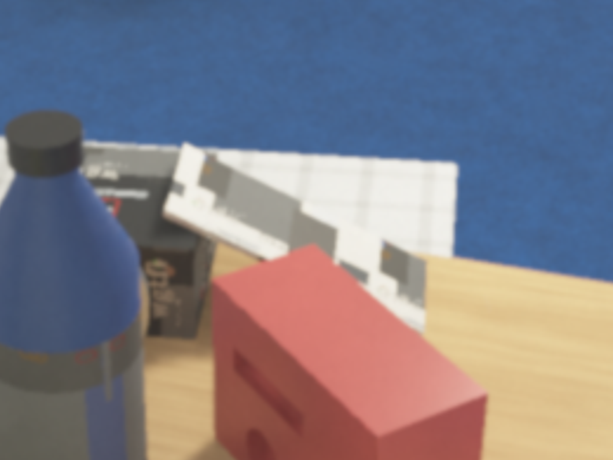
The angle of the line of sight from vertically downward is 57°.
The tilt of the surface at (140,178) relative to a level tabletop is 0°.
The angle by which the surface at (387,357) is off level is 0°.
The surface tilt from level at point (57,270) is 62°.
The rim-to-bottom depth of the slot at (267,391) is 0.5 cm.
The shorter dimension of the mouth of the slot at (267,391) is 1.3 cm.
